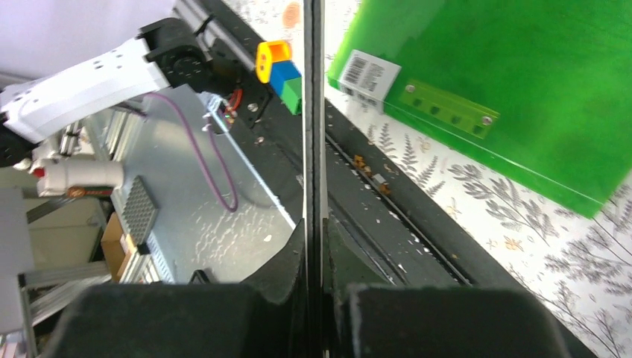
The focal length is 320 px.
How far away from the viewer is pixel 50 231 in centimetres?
276.4

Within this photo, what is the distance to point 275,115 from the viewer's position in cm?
49.6

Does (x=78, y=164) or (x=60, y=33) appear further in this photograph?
(x=78, y=164)

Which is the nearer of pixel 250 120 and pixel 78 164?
pixel 250 120

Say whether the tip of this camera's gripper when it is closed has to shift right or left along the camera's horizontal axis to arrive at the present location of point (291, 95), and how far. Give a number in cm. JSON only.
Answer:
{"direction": "left", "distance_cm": 3.7}

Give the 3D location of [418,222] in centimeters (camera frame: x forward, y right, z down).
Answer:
(37.2, 11.5, 4.6)

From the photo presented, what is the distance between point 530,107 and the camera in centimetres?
29.1

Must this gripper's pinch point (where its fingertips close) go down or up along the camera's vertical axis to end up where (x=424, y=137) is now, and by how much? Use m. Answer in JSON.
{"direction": "up", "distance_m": 0.068}

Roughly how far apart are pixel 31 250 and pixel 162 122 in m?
2.075

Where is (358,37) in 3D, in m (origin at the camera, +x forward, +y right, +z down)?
(0.397, 0.048, -0.180)

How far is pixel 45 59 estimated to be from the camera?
0.634 m

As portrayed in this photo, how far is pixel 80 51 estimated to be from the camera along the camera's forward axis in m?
0.660

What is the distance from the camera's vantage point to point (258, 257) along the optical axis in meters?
0.515

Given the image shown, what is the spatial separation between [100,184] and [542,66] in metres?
0.924

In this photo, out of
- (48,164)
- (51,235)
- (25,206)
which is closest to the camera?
(48,164)

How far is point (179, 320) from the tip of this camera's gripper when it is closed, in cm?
11.9

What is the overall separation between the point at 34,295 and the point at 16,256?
0.263m

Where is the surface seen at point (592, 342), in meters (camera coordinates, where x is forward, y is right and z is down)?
(0.263, 0.226, 0.132)

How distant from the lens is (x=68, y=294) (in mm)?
2103

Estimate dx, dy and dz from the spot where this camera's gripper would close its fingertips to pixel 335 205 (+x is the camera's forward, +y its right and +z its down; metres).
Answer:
(0.276, 0.023, 0.012)

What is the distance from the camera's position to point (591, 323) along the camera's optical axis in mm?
264

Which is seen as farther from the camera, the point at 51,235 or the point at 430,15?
the point at 51,235

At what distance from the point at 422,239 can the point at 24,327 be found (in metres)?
2.327

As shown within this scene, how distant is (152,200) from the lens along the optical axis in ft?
2.448

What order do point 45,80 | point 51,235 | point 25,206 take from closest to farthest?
1. point 45,80
2. point 25,206
3. point 51,235

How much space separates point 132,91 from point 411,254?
1.397ft

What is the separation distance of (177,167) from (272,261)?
2.164 feet
